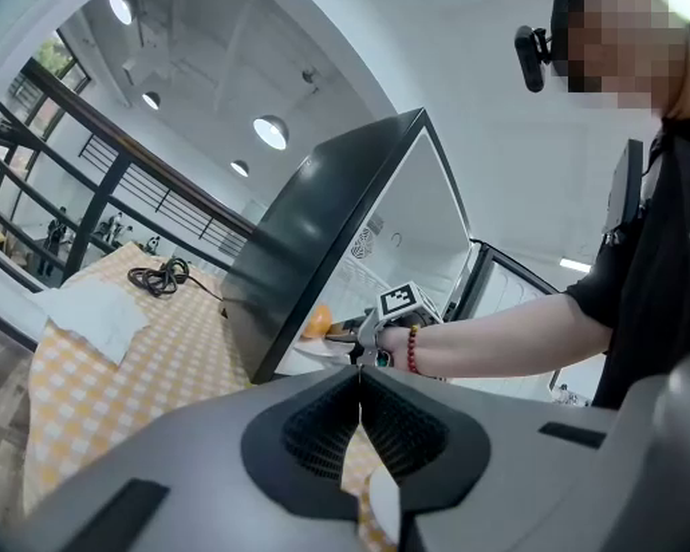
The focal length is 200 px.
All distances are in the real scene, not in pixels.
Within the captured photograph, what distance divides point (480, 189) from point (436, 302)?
111.87 inches

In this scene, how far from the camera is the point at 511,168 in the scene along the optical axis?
2180 millimetres

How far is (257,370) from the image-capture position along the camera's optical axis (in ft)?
0.724

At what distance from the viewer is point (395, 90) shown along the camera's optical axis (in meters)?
1.092

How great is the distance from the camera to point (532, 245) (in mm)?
3095

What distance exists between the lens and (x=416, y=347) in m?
0.248

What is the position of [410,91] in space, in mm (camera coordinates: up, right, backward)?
(1454, 503, -1191)

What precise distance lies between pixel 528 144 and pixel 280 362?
11.100ft

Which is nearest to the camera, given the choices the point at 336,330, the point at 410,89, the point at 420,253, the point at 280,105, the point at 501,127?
the point at 336,330

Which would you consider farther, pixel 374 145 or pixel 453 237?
pixel 453 237

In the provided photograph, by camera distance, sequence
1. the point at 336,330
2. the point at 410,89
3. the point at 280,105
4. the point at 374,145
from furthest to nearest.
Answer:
the point at 280,105
the point at 410,89
the point at 336,330
the point at 374,145

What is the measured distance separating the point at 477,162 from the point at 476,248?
256.9cm

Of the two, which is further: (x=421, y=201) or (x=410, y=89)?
(x=410, y=89)

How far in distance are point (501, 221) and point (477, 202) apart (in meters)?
1.311

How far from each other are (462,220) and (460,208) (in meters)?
0.038

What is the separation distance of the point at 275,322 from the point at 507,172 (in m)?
3.596

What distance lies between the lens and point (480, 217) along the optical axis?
2.655 meters

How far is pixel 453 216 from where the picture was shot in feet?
1.410

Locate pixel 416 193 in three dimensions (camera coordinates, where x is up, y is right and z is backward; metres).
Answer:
(0.188, 0.161, -0.422)

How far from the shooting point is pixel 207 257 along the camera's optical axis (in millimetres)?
810

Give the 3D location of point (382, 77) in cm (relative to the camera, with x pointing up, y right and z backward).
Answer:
(133.8, 23.6, -99.3)

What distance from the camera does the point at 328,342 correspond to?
355 millimetres
